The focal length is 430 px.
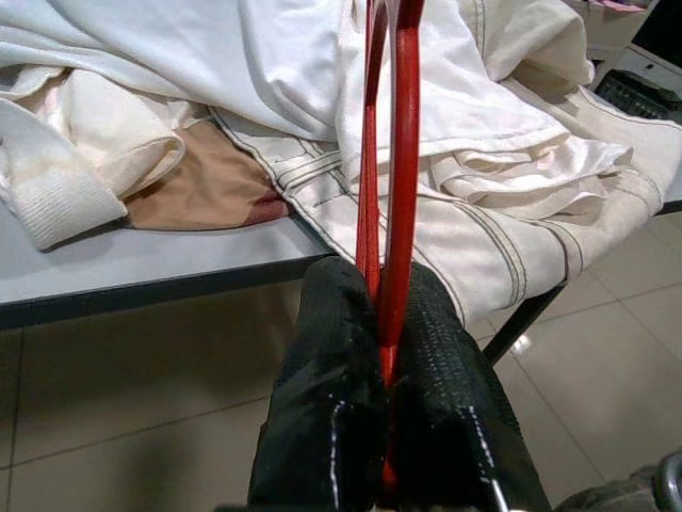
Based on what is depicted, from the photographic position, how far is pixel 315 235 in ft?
0.794

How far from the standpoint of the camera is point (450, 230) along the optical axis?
0.231 meters

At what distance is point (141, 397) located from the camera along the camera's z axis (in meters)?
0.876

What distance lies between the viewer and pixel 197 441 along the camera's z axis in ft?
2.779

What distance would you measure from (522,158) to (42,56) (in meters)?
0.306

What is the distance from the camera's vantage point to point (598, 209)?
11.61 inches

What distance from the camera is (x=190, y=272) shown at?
203 millimetres

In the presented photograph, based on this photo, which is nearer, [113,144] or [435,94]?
[113,144]

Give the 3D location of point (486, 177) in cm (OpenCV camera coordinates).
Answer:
(9.6, -5.2, 28.7)

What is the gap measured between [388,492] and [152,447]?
3.002 ft

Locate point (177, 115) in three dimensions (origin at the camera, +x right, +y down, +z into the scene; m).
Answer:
(-0.096, -0.081, 0.248)

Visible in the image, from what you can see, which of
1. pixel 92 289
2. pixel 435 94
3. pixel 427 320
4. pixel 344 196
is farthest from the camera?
pixel 435 94

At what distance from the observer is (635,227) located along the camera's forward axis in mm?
305

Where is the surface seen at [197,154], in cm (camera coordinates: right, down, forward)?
(-7.9, -5.5, 23.5)

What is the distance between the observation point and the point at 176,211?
0.715 ft

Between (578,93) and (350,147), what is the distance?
1.315ft

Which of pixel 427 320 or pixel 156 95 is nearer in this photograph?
pixel 427 320

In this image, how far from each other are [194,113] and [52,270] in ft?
0.410

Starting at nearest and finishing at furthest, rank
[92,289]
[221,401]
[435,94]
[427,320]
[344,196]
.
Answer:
[427,320]
[92,289]
[344,196]
[435,94]
[221,401]

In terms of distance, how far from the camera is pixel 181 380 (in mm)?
910

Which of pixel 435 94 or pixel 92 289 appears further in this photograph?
pixel 435 94

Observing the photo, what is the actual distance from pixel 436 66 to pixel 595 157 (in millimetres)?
137

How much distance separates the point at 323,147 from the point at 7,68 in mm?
183
